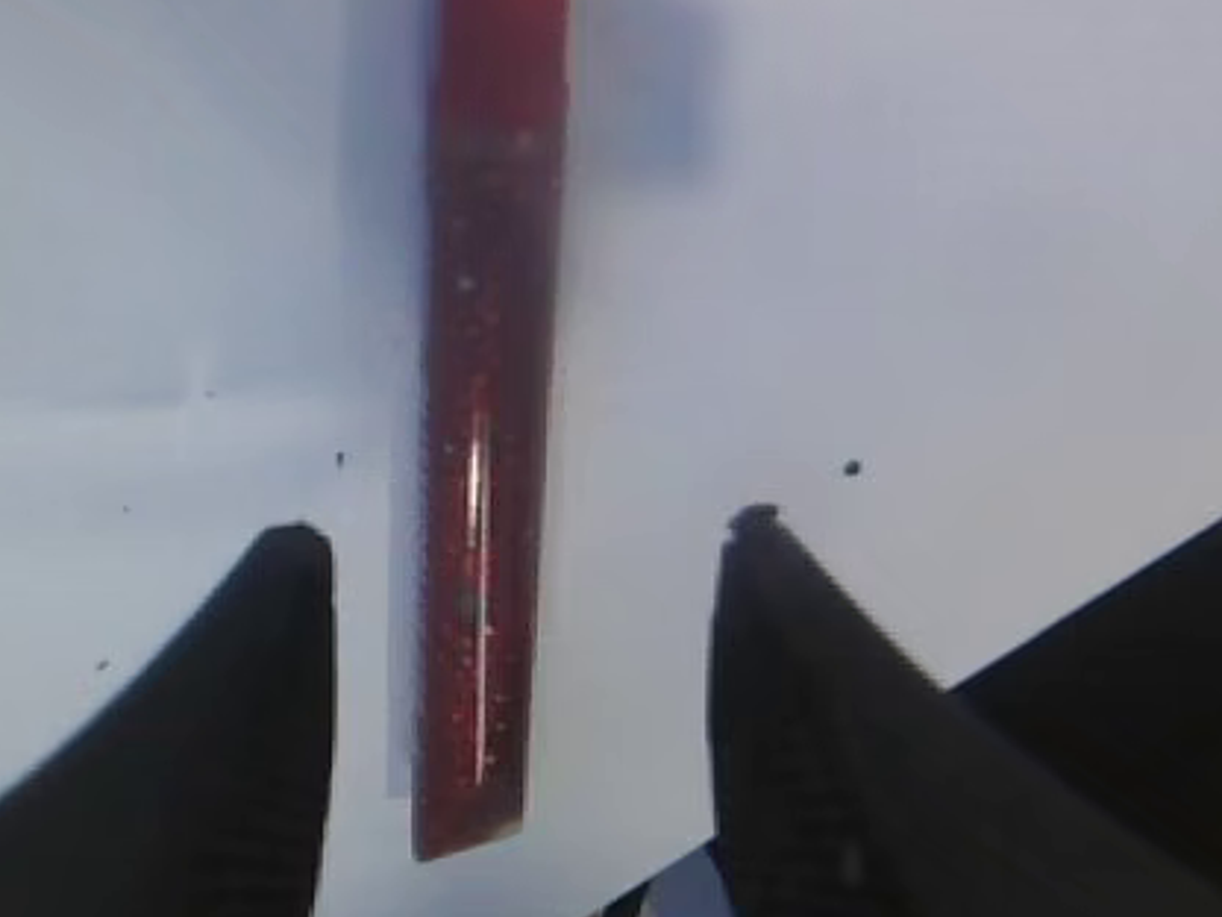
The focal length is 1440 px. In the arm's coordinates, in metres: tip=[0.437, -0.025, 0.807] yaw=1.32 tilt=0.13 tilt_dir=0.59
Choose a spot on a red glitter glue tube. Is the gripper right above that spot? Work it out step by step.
Red glitter glue tube: at (489, 295)
Where the gripper would land: (494, 417)
Gap right in the picture ≈ 0.000 m
Gap up in the picture ≈ 0.013 m
Picture right, in the arm's axes = (cos(yaw), sin(yaw)) = (cos(1.32), sin(1.32)) = (0.248, 0.969)
Picture up, in the arm's axes = (-sin(yaw), cos(yaw)) = (-0.969, 0.248)
Move = gap right * picture right + gap up * picture up = 0.000 * (0.248, 0.969) + 0.013 * (-0.969, 0.248) = (-0.013, 0.003) m
Target = tip + move = (0.437, -0.025) + (-0.013, 0.003) = (0.424, -0.022) m
Length of the move = sqrt((-0.013)^2 + 0.003^2) = 0.013 m
Lined up (within 0.02 m)? 0.013 < 0.02, so yes
